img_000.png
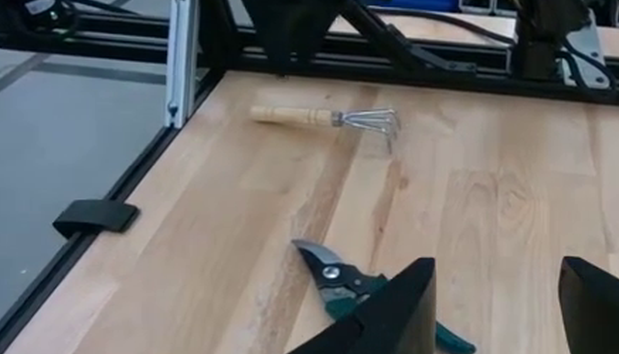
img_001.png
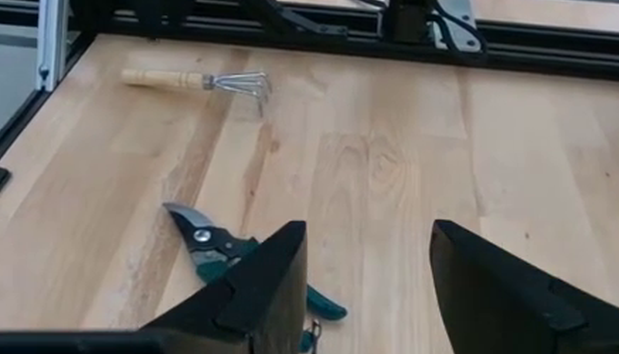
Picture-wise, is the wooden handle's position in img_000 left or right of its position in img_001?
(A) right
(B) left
A
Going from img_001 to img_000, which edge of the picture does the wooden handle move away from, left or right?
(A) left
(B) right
A
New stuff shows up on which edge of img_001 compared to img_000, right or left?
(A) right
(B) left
A
